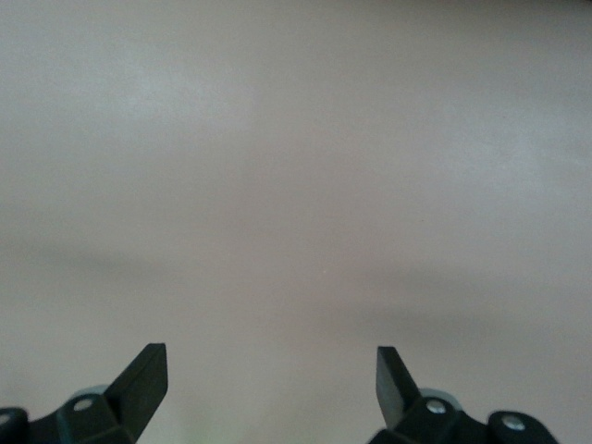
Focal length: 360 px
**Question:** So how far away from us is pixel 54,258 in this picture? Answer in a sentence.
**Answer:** From the viewpoint of this photo, pixel 54,258 is 58.1 cm away.

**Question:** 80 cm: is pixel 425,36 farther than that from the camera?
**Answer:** no

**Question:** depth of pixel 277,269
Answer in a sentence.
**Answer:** Relative to the camera, pixel 277,269 sits at a depth of 58.3 cm.

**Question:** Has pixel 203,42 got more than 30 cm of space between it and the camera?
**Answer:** yes

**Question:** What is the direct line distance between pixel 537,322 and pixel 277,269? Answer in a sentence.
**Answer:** Going straight from pixel 537,322 to pixel 277,269 covers 44.2 cm.

